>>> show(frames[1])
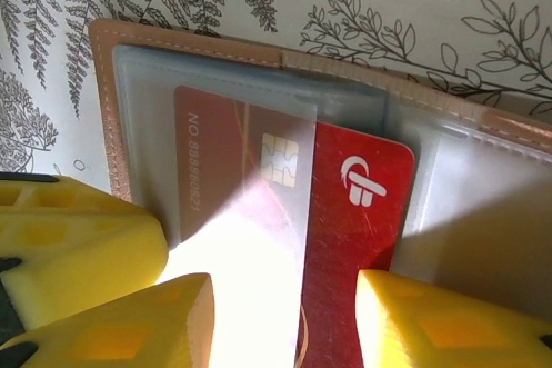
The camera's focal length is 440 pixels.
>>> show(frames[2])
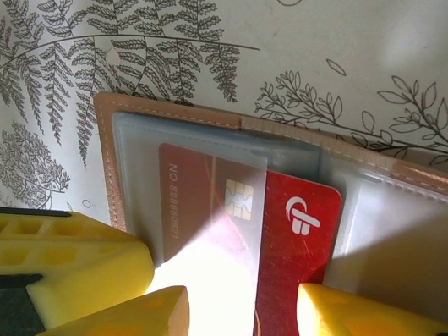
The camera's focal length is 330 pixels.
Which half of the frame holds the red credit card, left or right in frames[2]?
right
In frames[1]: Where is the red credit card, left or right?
right
